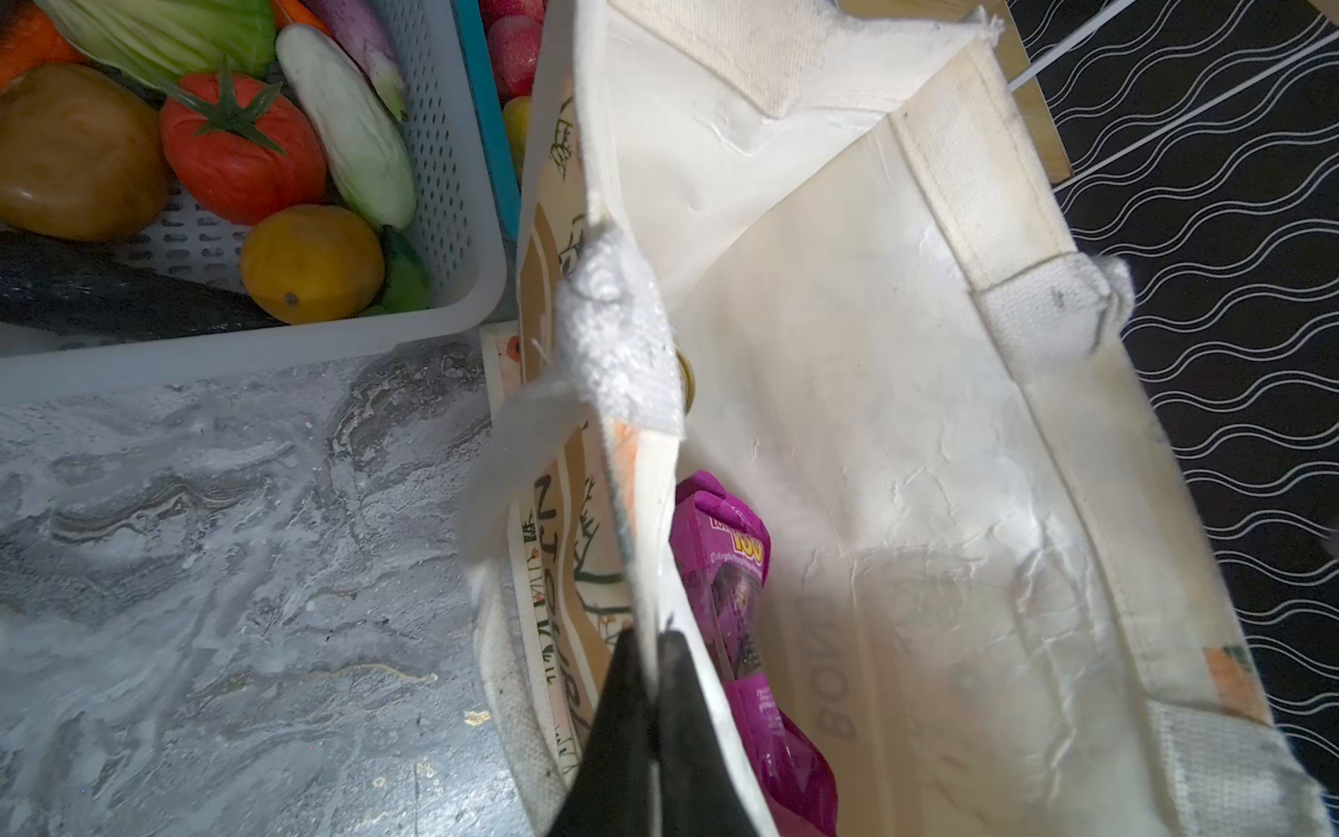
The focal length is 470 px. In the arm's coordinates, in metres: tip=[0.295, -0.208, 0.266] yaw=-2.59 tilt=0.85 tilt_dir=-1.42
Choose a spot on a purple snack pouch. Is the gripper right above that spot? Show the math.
Purple snack pouch: at (724, 566)
Where the gripper would land: (574, 622)
Error right in the picture ≈ 0.106 m
Error up in the picture ≈ 0.011 m
Picture right, in the arm's axes = (cos(yaw), sin(yaw)) = (cos(-2.59), sin(-2.59)) = (-0.852, -0.524)
Picture up, in the arm's axes = (-sin(yaw), cos(yaw)) = (0.524, -0.852)
Move = error right · picture right + error up · picture up = 0.106 · (-0.852, -0.524) + 0.011 · (0.524, -0.852) = (-0.085, -0.065) m
Target = tip + move = (0.295, -0.208) + (-0.085, -0.065) = (0.210, -0.273) m
Distance to move = √((-0.085)² + (-0.065)²) = 0.107 m
Lined up (within 0.02 m)? 0.107 ≥ 0.02, so no
